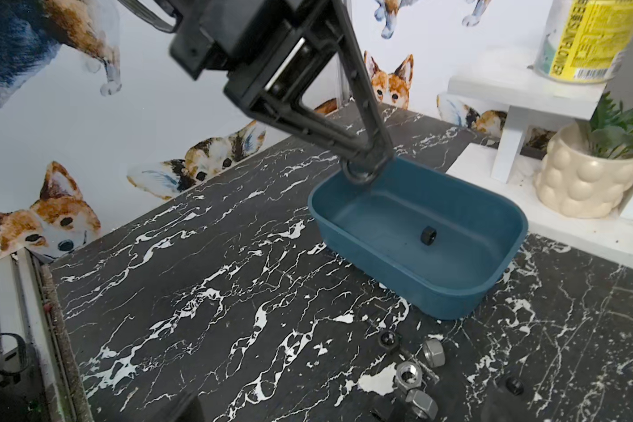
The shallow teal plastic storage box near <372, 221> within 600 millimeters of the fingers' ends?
Yes
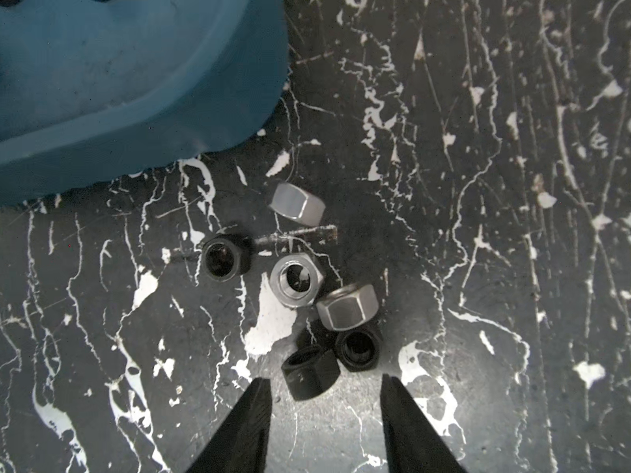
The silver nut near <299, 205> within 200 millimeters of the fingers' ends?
Yes
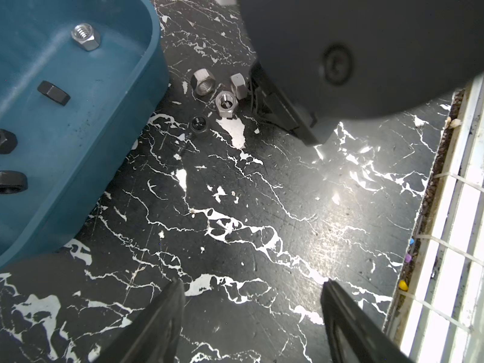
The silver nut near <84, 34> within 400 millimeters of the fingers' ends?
Yes
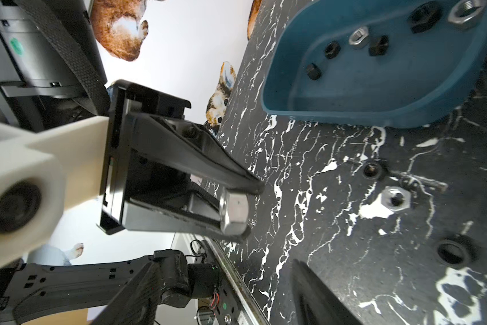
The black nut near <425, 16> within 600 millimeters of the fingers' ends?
Yes
